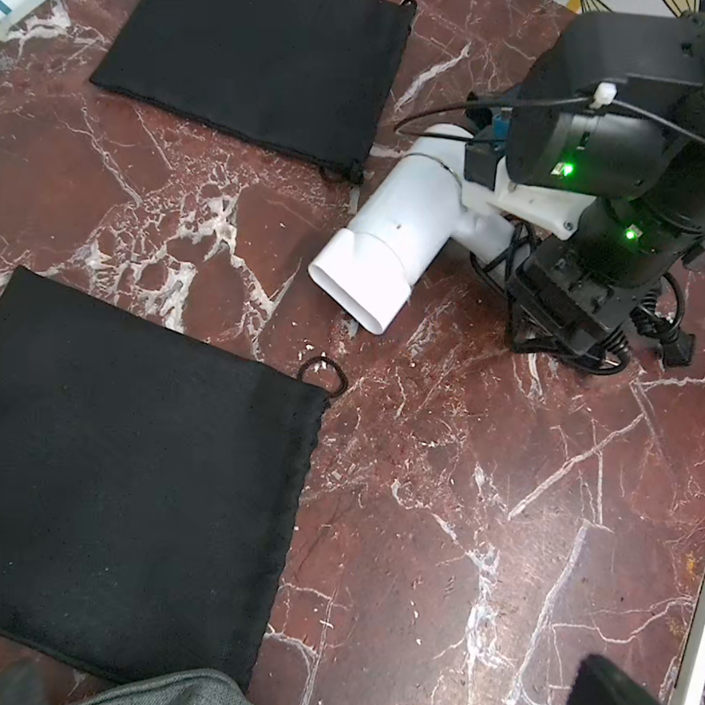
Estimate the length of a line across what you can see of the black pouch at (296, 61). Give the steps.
Actual size ~ 24.5 cm
Endpoints: (135, 9), (388, 92)
Apparent size = sqrt((388 - 135)**2 + (92 - 9)**2) = 266 px
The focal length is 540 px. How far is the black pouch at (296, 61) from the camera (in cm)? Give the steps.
Distance from the camera = focal length * actual size / apparent size = 540 * 24.5 / 266 = 49.7 cm
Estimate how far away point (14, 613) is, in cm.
31.9
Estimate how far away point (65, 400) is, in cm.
36.1
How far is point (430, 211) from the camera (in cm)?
38.8
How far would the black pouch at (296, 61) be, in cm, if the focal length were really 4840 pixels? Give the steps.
Distance from the camera = focal length * actual size / apparent size = 4840 * 24.5 / 266 = 445.8 cm
